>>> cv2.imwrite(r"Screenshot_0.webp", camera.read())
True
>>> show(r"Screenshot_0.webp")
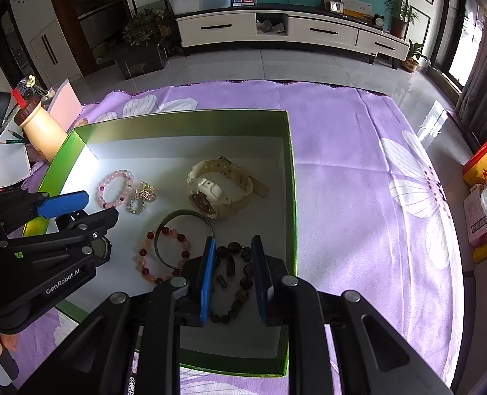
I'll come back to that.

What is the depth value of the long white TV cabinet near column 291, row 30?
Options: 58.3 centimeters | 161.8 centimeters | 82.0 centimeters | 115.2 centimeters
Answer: 115.2 centimeters
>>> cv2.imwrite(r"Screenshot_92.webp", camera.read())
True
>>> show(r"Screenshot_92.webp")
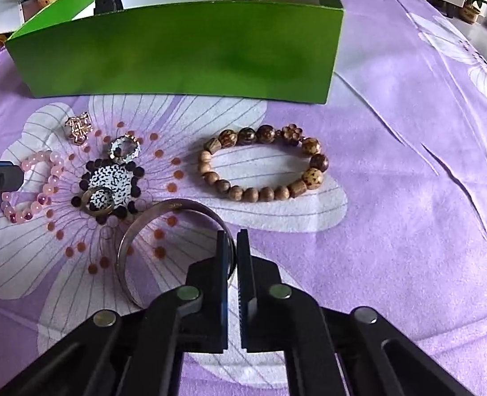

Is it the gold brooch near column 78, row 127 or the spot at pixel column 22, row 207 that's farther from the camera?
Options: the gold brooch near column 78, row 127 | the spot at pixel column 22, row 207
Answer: the gold brooch near column 78, row 127
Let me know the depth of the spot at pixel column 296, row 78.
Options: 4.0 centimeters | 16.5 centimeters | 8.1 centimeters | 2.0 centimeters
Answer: 16.5 centimeters
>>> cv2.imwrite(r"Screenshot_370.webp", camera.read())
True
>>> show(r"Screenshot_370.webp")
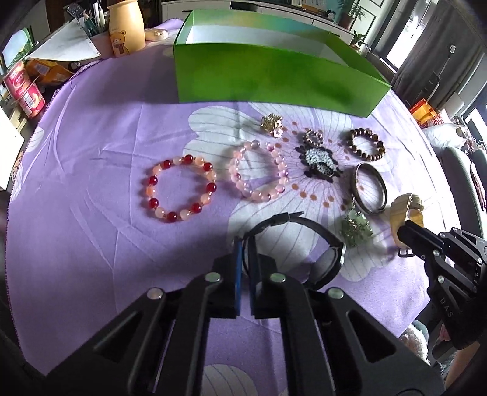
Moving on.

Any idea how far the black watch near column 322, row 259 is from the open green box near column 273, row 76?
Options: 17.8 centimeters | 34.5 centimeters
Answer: 17.8 centimeters
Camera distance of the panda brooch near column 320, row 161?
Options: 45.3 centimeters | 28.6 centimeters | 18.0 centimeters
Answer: 18.0 centimeters
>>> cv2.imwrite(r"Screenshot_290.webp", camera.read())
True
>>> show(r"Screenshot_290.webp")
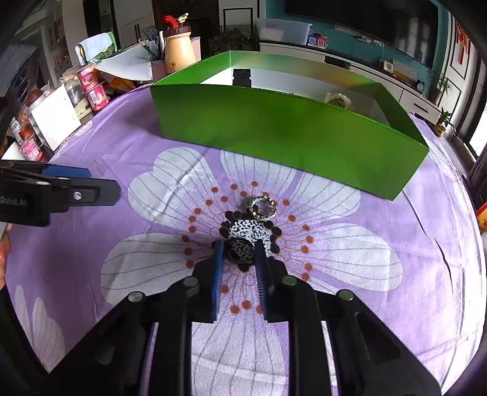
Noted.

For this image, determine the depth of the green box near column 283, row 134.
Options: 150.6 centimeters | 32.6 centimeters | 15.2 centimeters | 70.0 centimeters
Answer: 15.2 centimeters
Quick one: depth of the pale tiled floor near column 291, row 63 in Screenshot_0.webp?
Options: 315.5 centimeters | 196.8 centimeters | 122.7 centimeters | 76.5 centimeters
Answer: 122.7 centimeters
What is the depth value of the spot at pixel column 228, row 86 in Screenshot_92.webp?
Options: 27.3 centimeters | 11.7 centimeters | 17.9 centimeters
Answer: 17.9 centimeters
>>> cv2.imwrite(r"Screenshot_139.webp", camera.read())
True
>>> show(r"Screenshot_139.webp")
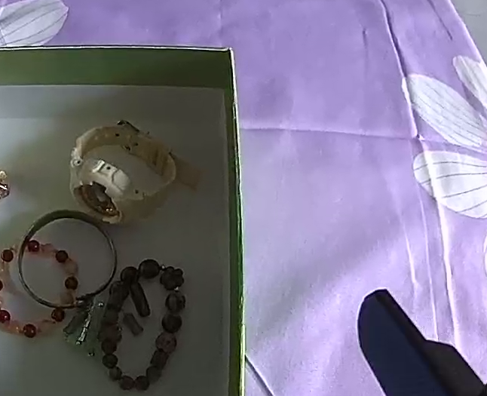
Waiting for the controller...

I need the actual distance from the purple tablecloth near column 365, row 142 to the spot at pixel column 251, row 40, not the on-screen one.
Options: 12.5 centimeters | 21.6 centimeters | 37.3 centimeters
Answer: 12.5 centimeters
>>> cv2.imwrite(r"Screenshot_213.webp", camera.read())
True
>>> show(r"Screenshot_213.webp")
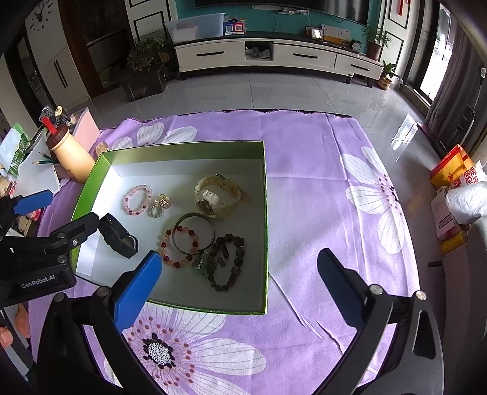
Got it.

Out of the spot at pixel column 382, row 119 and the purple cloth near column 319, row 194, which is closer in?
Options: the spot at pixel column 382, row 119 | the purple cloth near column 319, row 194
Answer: the purple cloth near column 319, row 194
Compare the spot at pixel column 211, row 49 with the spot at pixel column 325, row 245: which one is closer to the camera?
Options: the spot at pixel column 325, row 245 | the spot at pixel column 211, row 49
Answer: the spot at pixel column 325, row 245
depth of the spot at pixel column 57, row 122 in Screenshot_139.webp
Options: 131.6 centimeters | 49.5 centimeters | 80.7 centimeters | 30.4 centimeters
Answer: 30.4 centimeters
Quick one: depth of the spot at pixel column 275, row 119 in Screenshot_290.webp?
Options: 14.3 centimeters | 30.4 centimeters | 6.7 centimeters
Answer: 14.3 centimeters
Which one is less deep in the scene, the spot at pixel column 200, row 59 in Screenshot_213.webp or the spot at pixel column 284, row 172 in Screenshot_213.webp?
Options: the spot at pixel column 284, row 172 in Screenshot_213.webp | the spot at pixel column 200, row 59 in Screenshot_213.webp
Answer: the spot at pixel column 284, row 172 in Screenshot_213.webp
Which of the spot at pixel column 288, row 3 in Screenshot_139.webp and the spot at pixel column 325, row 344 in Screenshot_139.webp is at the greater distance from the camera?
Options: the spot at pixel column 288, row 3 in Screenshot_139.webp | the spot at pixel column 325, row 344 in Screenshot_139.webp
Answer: the spot at pixel column 288, row 3 in Screenshot_139.webp
